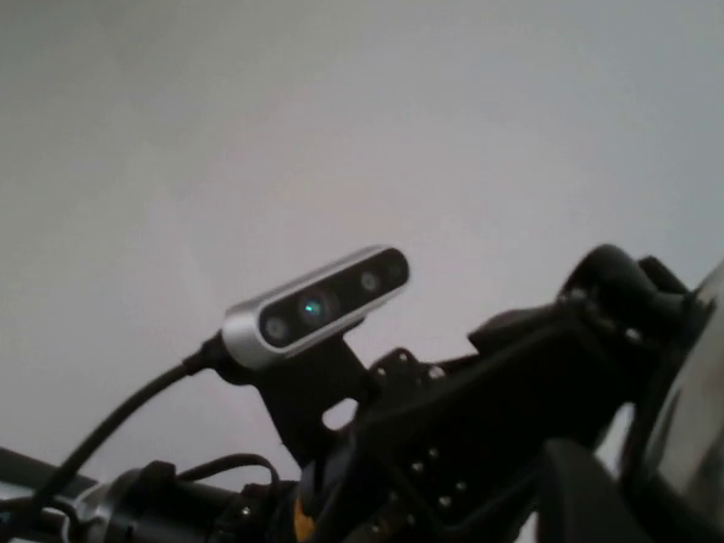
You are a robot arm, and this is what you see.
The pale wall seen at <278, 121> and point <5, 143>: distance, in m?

0.35 m

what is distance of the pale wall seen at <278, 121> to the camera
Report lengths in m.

0.93 m

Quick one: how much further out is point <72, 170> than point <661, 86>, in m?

0.22 m

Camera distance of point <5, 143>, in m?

0.95 m

